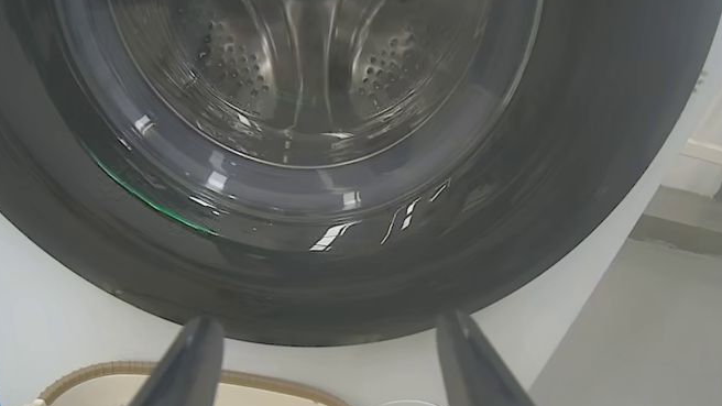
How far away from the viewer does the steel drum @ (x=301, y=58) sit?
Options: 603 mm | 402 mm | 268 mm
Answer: 402 mm
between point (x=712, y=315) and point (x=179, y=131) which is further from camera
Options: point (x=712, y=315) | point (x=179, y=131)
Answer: point (x=712, y=315)
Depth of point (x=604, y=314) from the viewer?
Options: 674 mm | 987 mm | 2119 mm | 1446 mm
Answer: 987 mm
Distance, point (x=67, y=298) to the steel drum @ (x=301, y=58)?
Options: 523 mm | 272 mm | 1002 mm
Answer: 272 mm
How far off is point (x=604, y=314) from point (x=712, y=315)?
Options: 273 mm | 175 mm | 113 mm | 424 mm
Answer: 273 mm
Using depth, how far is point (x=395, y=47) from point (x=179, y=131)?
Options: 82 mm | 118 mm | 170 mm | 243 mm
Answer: 170 mm
